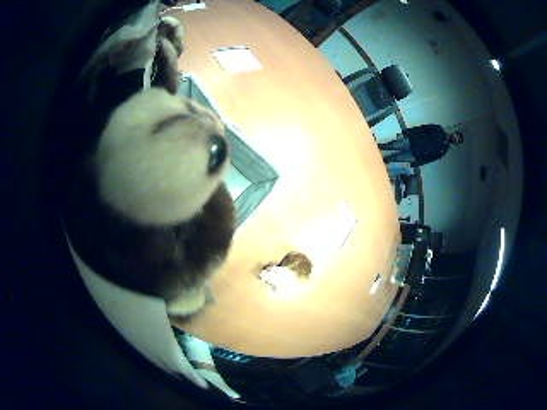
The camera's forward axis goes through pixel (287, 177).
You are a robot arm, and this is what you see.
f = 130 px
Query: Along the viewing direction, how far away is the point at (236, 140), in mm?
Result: 183 millimeters.
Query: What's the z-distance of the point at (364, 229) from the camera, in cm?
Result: 60 centimeters.
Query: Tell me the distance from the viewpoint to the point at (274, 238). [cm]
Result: 34 centimeters.
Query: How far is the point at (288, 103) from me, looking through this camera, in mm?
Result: 446 millimeters.
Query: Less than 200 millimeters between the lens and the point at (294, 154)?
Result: Nope.
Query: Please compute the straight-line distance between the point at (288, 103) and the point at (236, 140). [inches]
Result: 14 inches.
